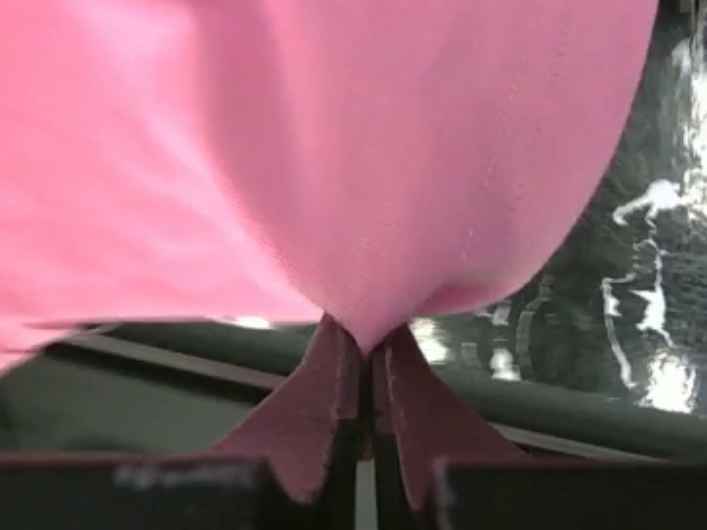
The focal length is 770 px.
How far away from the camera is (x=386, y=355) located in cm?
11.7

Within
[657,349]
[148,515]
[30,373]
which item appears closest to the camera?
[148,515]

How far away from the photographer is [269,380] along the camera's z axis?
12.64 inches

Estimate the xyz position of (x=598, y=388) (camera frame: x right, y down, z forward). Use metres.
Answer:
(0.082, 0.041, 0.256)

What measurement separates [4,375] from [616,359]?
301 millimetres

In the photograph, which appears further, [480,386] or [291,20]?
[480,386]

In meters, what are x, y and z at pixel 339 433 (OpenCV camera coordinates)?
(-0.002, 0.019, 0.089)

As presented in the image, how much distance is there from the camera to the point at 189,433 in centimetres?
35.7

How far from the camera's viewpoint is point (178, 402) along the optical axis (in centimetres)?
34.8

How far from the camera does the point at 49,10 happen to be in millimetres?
198

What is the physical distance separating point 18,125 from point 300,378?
5.71 inches

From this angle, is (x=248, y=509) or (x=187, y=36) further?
(x=187, y=36)

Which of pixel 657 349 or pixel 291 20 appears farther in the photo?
pixel 657 349

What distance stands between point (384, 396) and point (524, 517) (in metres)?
0.069

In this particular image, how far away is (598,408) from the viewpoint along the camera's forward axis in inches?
10.29

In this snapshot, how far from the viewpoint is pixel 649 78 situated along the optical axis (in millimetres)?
195

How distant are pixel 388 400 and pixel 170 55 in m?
0.125

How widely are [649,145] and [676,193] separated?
1.6 centimetres

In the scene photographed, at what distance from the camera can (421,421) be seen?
9.1 centimetres

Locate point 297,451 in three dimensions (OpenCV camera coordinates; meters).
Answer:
(-0.006, 0.020, 0.082)

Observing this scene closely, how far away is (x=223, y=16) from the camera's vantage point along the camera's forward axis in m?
0.183

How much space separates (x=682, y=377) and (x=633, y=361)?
0.051ft

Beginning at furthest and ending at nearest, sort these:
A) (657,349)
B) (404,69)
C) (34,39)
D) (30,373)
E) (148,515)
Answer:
(30,373) → (657,349) → (34,39) → (404,69) → (148,515)
